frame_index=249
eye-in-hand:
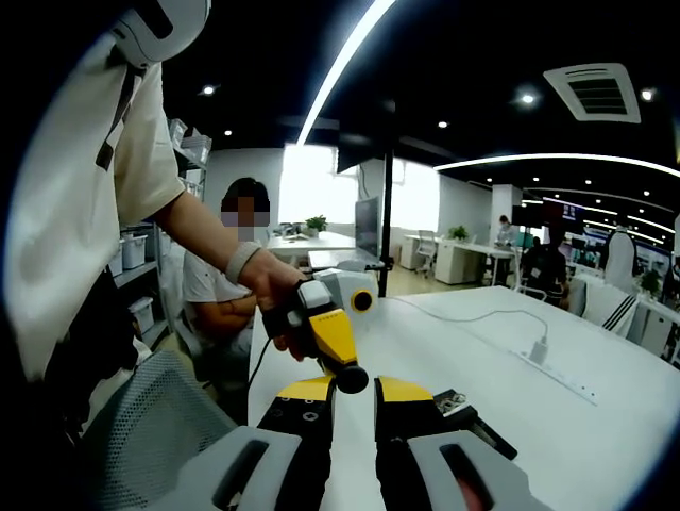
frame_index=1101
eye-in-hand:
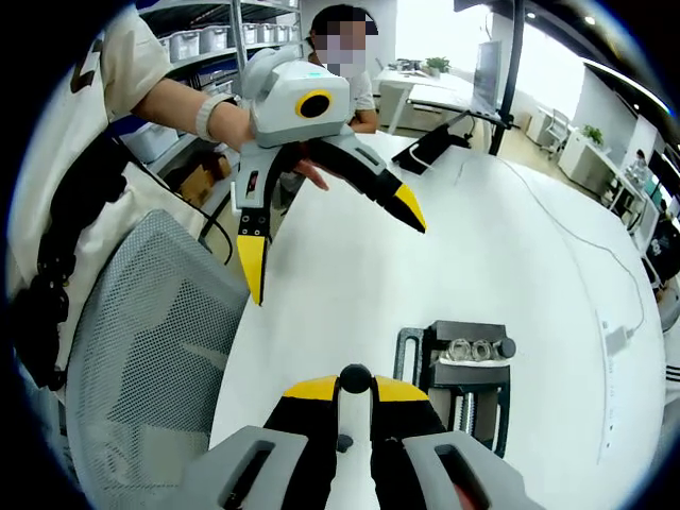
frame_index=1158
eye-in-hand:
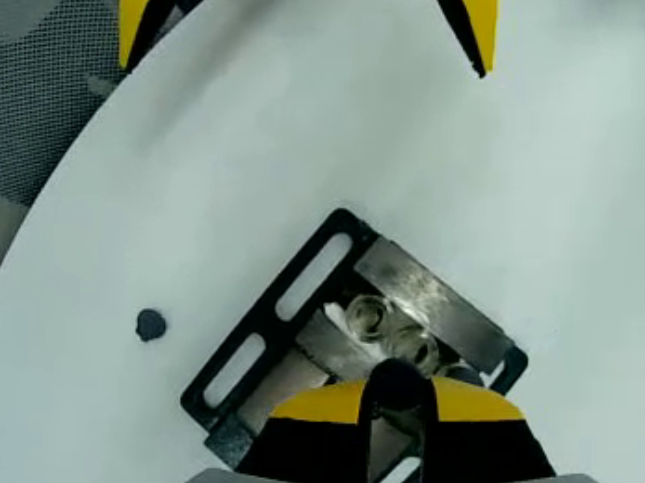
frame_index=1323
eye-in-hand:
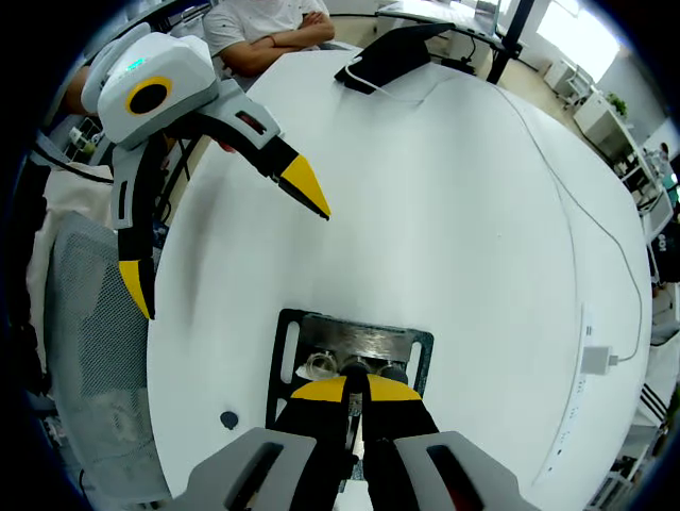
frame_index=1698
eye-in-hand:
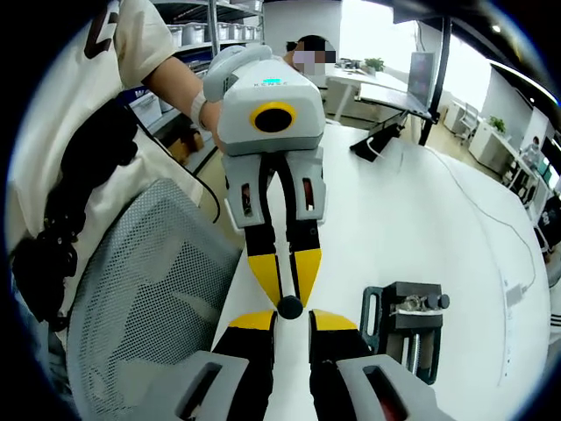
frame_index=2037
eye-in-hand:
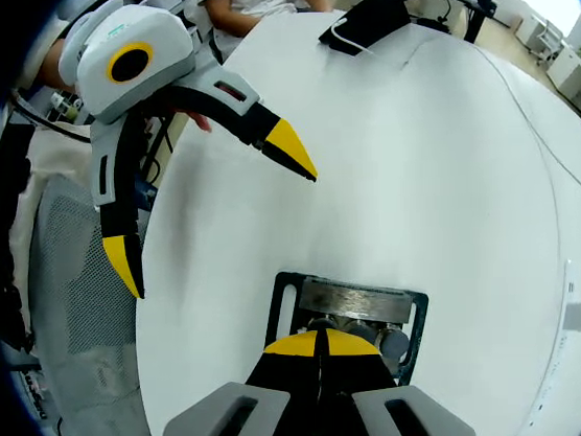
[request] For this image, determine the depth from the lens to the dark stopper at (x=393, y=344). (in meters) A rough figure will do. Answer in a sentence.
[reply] The camera sees the dark stopper at (x=393, y=344) at a depth of 0.1 m.
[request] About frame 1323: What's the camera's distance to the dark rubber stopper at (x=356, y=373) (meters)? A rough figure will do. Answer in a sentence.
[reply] The depth of the dark rubber stopper at (x=356, y=373) is 0.1 m.
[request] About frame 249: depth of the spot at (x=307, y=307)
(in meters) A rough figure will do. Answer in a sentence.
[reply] Relative to the camera, the spot at (x=307, y=307) sits at a depth of 0.2 m.
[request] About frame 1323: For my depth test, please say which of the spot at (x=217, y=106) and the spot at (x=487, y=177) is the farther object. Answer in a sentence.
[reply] For the spot at (x=217, y=106) versus the spot at (x=487, y=177), the deeper object is the spot at (x=487, y=177).
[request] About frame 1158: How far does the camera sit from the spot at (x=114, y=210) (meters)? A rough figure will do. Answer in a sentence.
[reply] Seen from the camera, the spot at (x=114, y=210) lies at a depth of 0.2 m.
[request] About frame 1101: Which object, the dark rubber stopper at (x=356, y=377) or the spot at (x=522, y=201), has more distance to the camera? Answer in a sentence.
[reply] Between the dark rubber stopper at (x=356, y=377) and the spot at (x=522, y=201), the more distant from the lens is the spot at (x=522, y=201).
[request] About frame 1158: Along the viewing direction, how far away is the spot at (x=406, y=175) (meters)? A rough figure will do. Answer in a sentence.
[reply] Relative to the camera, the spot at (x=406, y=175) sits at a depth of 0.2 m.
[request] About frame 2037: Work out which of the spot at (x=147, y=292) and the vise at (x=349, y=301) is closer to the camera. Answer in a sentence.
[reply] Comparing the spot at (x=147, y=292) with the vise at (x=349, y=301), the nearer to the camera is the vise at (x=349, y=301).
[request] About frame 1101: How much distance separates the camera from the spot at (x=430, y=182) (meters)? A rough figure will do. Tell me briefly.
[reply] The spot at (x=430, y=182) sits 0.4 m from the camera.
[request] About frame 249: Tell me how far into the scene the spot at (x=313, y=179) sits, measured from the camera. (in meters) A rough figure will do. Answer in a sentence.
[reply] The distance from the camera to the spot at (x=313, y=179) is 4.1 m.
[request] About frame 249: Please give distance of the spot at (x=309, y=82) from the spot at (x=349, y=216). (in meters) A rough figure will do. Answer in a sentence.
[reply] The Euclidean distance from the spot at (x=309, y=82) to the spot at (x=349, y=216) measures 2.7 m.
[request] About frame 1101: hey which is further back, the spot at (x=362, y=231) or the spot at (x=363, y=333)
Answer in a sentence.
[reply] For the spot at (x=362, y=231) versus the spot at (x=363, y=333), the deeper object is the spot at (x=362, y=231).
